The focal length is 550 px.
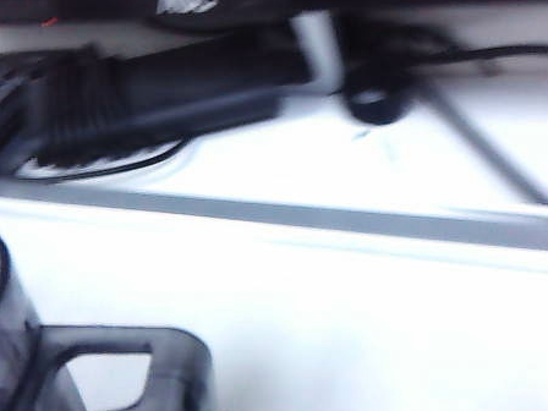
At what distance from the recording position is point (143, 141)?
1.029 ft

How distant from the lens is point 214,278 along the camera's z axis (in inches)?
9.38

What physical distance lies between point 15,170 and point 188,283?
5.58 inches

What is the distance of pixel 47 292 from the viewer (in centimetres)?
24.5

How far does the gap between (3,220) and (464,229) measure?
22.9 centimetres

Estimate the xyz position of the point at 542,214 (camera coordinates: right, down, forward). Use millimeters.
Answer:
(110, 4, 231)

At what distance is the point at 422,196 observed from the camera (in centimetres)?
25.8

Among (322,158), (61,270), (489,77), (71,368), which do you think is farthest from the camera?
(489,77)

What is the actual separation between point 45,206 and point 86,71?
0.302 feet

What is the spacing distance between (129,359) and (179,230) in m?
0.072

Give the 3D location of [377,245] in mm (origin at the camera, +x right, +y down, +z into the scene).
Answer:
(44, 17, 240)

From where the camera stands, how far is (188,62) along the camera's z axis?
1.080 feet

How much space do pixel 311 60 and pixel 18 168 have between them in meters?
0.177

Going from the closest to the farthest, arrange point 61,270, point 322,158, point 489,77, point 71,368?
point 71,368 < point 61,270 < point 322,158 < point 489,77

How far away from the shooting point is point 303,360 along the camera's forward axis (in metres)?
0.201

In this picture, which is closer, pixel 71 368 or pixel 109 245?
pixel 71 368

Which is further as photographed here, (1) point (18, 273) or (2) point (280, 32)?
(2) point (280, 32)

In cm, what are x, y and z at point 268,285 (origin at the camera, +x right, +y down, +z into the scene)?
(-0.2, 3.3, 23.1)

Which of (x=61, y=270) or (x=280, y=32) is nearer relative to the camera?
(x=61, y=270)

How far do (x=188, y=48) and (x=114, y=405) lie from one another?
22.1cm

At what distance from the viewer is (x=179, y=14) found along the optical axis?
0.246 m

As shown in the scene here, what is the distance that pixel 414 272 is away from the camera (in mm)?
226

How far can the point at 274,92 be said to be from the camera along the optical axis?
31.7 centimetres
